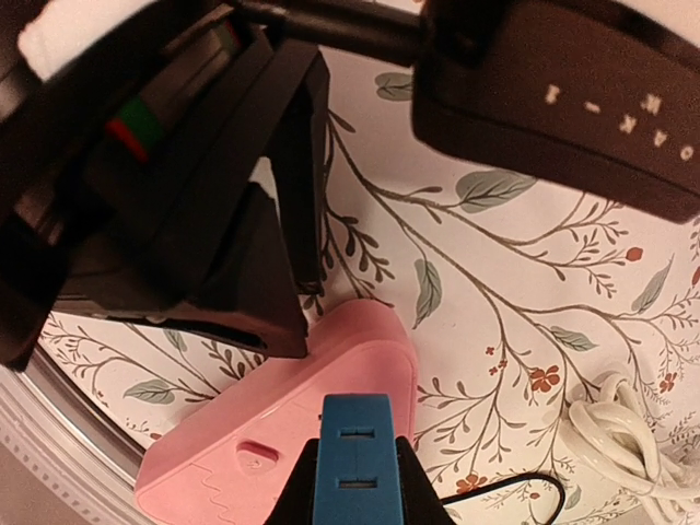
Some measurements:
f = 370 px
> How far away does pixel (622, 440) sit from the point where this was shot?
0.122 m
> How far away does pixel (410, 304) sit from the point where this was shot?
0.136 m
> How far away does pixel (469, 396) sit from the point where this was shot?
0.148 m
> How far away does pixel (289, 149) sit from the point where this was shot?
0.084 m
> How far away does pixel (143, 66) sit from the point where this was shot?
0.034 m
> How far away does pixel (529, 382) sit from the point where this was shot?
0.145 m
